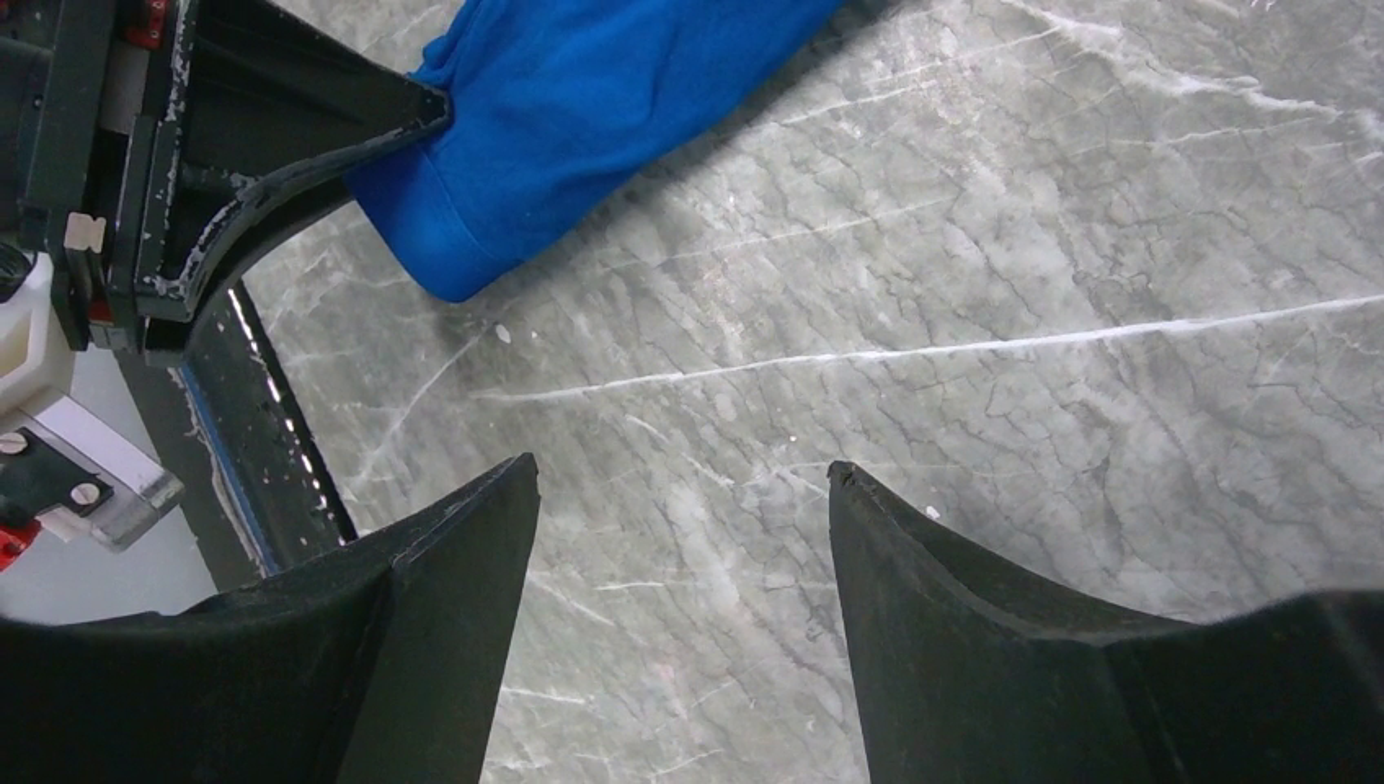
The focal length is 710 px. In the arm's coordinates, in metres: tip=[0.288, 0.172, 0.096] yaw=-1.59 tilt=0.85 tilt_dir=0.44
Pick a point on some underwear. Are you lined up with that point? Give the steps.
Underwear: pixel (572, 115)
Going straight down, the gripper lands at: (810, 415)
Error right in the image ≈ -0.072 m
Error up in the image ≈ 0.095 m
Image right, in the arm's axes = (cos(yaw), sin(yaw)) = (cos(-1.59), sin(-1.59)) = (-0.019, -1.000)
Image up, in the arm's axes = (-sin(yaw), cos(yaw)) = (1.000, -0.019)
Move = error right × image right + error up × image up = -0.072 × (-0.019, -1.000) + 0.095 × (1.000, -0.019) = (0.096, 0.070) m
Goal = tip + move = (0.288, 0.172) + (0.096, 0.070) = (0.384, 0.242) m
Distance to move = √(0.096² + 0.070²) = 0.119 m
Lined up (within 0.02 m)? 0.119 ≥ 0.02, so no
